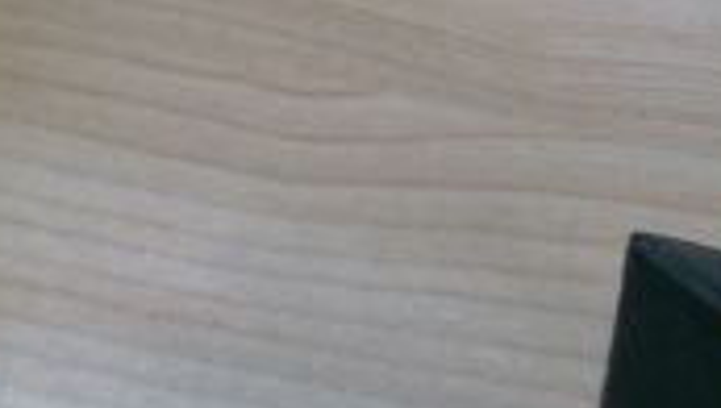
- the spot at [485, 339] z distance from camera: 14.6 cm
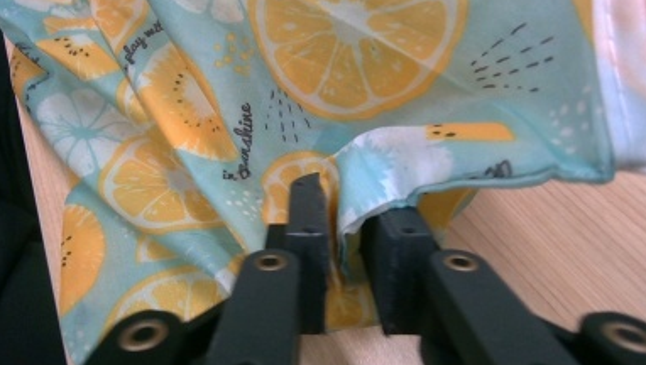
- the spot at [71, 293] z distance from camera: 11.3 cm
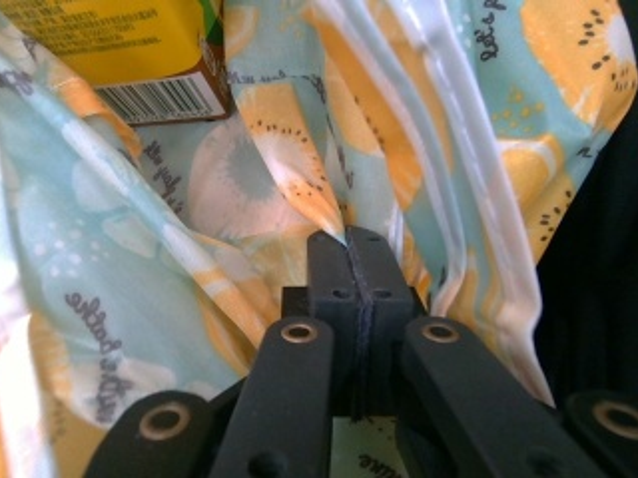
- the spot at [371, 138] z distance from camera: 9.6 cm
